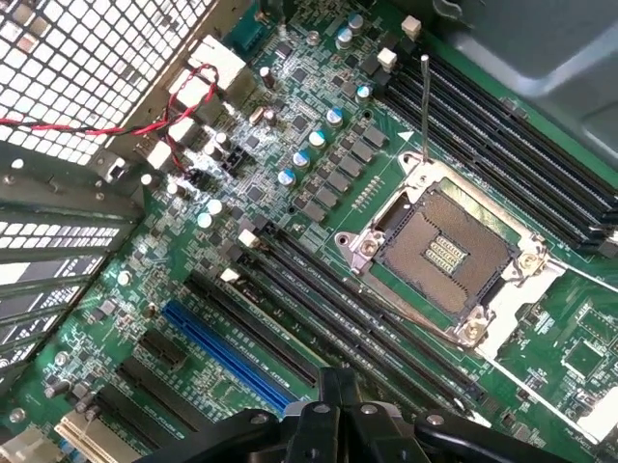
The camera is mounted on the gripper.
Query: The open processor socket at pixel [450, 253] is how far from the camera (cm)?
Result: 21 cm.
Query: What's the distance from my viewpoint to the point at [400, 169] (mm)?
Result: About 207 mm.
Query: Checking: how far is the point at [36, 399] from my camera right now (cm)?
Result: The point at [36, 399] sits about 22 cm away.
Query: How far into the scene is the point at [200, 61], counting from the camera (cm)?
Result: The camera is 18 cm from the point at [200, 61].
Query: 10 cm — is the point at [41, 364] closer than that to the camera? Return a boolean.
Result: false
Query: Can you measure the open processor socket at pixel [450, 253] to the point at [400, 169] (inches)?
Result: ~2 in
